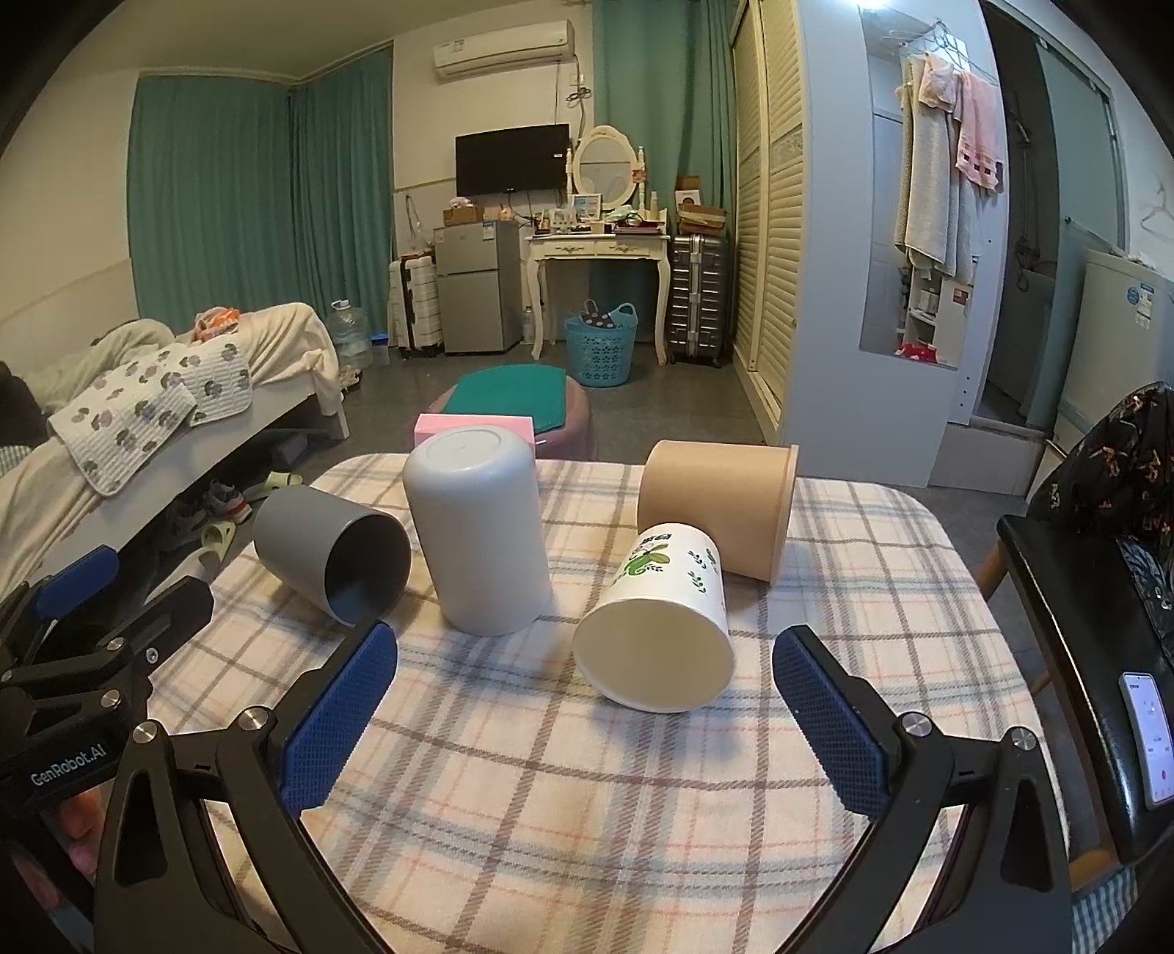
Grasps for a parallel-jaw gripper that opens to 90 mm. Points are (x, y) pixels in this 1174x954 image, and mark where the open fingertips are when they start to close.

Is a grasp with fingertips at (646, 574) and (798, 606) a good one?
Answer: No

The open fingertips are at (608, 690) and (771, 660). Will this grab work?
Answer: No

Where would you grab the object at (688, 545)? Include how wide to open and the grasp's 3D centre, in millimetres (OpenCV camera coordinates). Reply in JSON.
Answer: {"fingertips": [[611, 558], [737, 585]], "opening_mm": 71, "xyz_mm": [47, 43, 239]}

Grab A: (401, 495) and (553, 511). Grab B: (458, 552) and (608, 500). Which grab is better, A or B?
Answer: A

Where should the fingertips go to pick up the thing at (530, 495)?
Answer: [[391, 519], [558, 486]]

